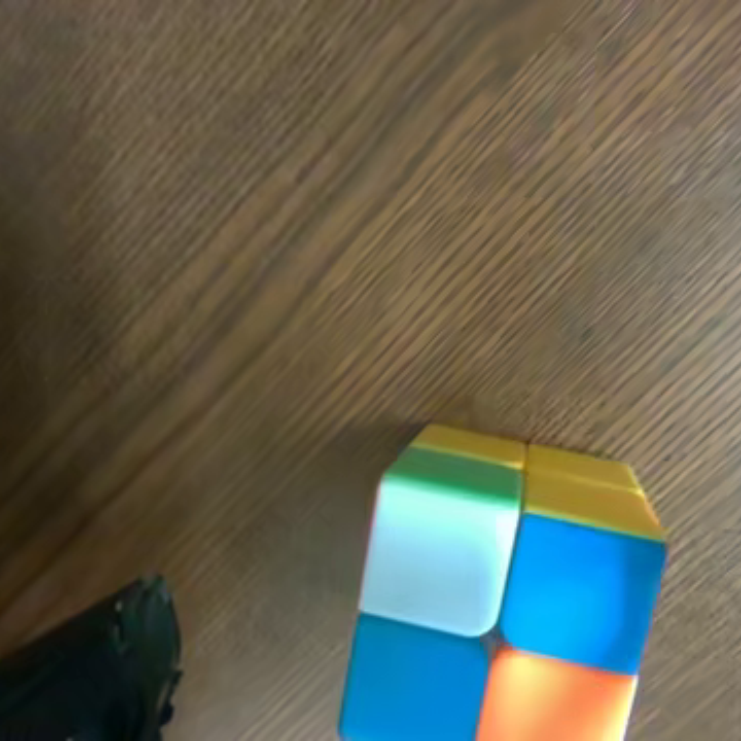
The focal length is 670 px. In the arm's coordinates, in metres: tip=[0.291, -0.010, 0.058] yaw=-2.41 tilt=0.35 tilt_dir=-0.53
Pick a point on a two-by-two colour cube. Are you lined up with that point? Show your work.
Two-by-two colour cube: pixel (507, 608)
Spot straight below the gripper: (468, 566)
Offset right in the picture ≈ 0.007 m
Offset up in the picture ≈ -0.007 m
Picture right, in the arm's axes = (cos(yaw), sin(yaw)) = (cos(-2.41), sin(-2.41)) = (-0.744, -0.668)
Picture up, in the arm's axes = (-sin(yaw), cos(yaw)) = (0.668, -0.744)
Move = offset right × picture right + offset up × picture up = 0.007 × (-0.744, -0.668) + (-0.007) × (0.668, -0.744) = (-0.010, 0.001) m
New position = tip + move = (0.291, -0.010) + (-0.010, 0.001) = (0.281, -0.009) m
Length of the move = √((-0.010)² + 0.001²) = 0.010 m
Lined up (within 0.02 m)? 0.010 < 0.02, so yes
